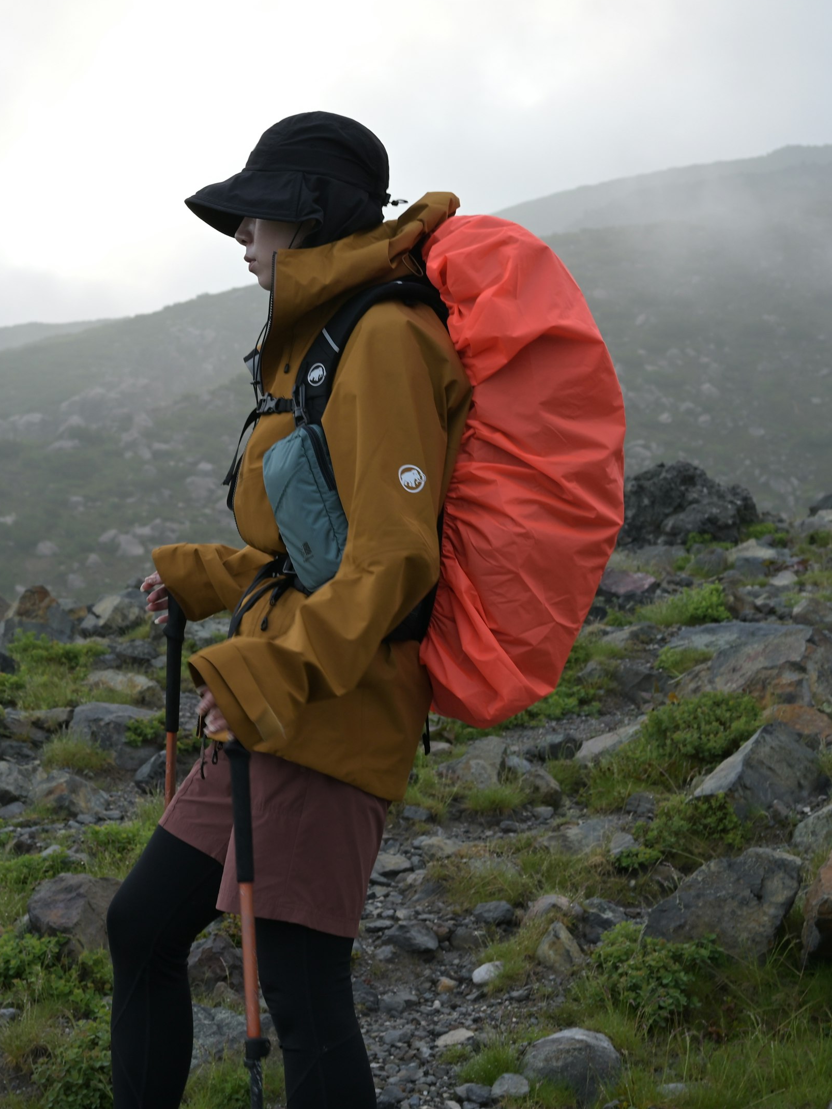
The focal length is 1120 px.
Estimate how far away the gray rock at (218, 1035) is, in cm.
459.4
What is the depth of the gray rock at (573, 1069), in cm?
409.8
